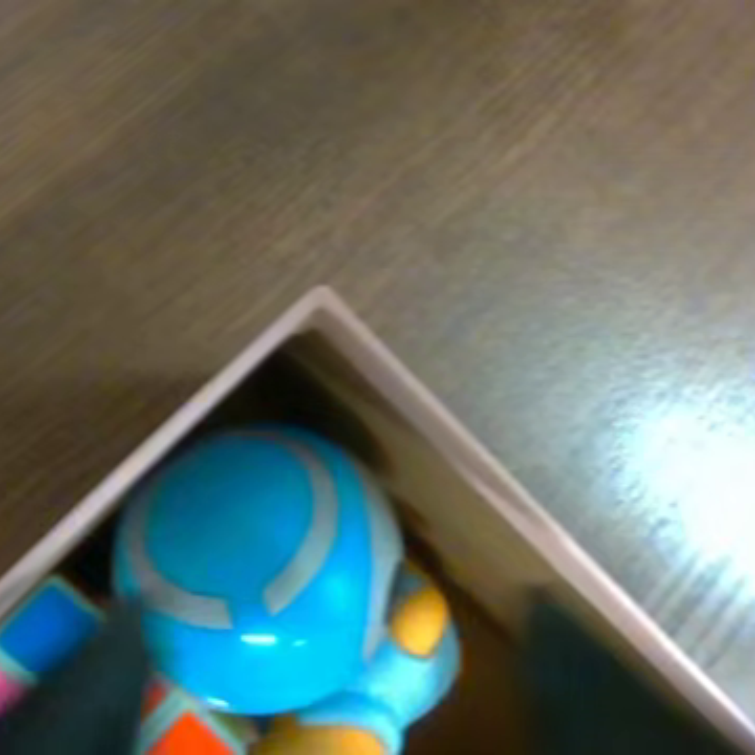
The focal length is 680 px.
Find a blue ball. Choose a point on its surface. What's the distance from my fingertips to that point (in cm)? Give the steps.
Where the fingertips would meet: at (335, 620), depth ~ 9.5 cm
Blue ball: at (261, 542), depth ~ 14.1 cm
Forward = object depth - fingertip depth = 14.1 - 9.5 = 4.6 cm
Right of the fingertips ~ -1.6 cm
Down from the fingertips ~ 0.0 cm
Distance = sqrt(forward**2 + right**2 + down**2) = sqrt(4.6**2 + (-1.6)**2 + 0.0**2) = 4.9 cm
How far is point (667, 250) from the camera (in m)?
0.26
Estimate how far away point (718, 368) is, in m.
0.26
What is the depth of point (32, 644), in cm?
13.8
